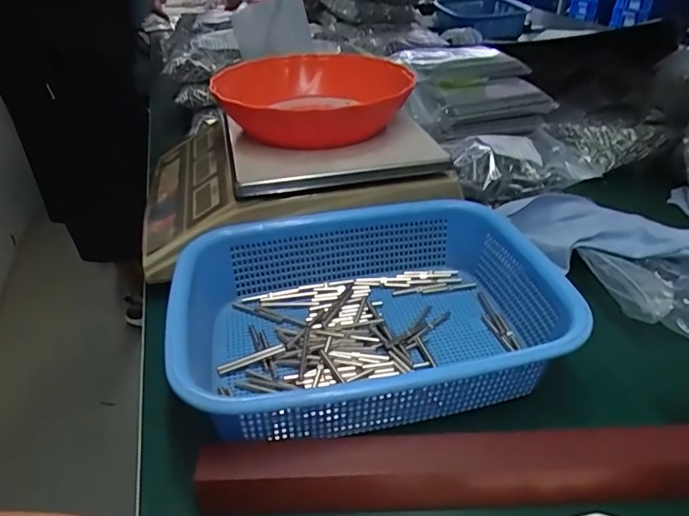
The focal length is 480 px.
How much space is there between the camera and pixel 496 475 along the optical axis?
29.1 cm

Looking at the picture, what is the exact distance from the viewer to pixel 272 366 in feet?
1.260

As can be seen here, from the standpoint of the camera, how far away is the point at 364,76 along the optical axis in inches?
22.86

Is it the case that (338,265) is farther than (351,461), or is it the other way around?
(338,265)

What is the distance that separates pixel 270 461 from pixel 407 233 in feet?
0.847

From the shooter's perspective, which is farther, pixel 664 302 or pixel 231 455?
pixel 664 302

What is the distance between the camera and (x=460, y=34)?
966mm

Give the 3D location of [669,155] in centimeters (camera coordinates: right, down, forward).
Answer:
(43.1, -13.7, 64.3)

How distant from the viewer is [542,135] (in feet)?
2.244

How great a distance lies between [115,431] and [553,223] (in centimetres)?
156.6

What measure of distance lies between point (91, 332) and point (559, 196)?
1.422 meters

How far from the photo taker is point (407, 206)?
0.459 meters

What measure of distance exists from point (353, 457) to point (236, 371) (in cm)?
13.3

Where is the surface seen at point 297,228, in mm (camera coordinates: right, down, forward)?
(-42, -26, 438)

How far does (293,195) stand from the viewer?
43.5cm

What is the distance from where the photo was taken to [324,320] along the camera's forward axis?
0.425 m

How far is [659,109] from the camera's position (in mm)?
660

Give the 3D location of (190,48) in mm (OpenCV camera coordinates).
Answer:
(-237, -323, 745)

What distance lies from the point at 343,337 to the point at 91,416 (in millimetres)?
1500

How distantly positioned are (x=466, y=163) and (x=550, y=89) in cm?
42.3

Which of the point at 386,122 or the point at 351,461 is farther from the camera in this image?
the point at 386,122

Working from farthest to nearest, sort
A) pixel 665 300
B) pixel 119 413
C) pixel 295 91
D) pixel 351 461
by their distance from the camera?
1. pixel 119 413
2. pixel 295 91
3. pixel 665 300
4. pixel 351 461

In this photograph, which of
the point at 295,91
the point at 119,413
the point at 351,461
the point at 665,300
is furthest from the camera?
the point at 119,413
